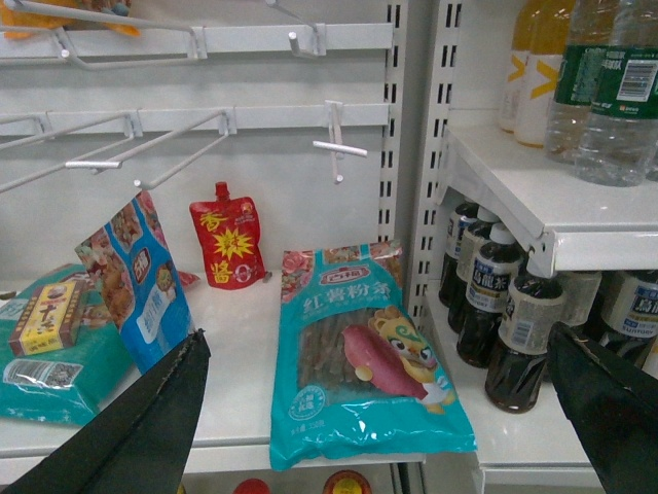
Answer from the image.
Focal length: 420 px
Question: How far from the camera would you say the surface at (x=402, y=132) is?
Answer: 0.649 m

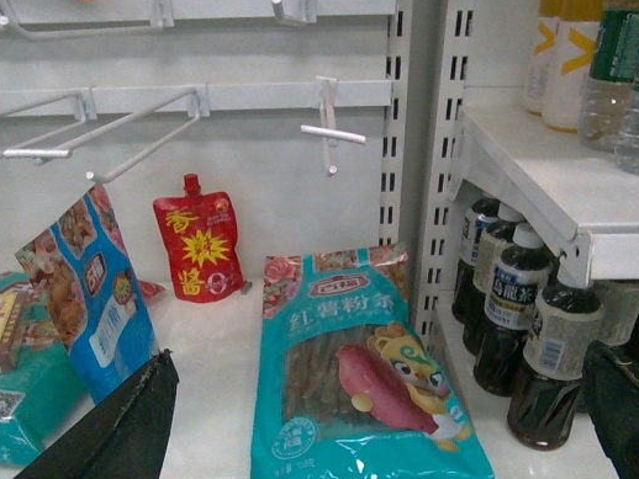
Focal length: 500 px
Question: How far from the camera would you say the surface at (x=343, y=368) is?
Answer: 0.477 m

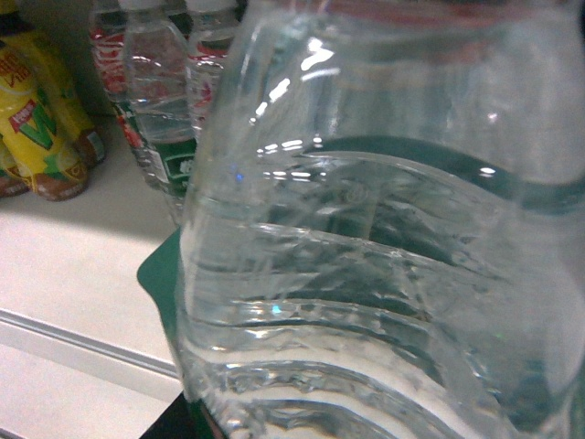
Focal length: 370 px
Question: How far from the camera would you say the surface at (x=404, y=408) is?
Answer: 0.086 m

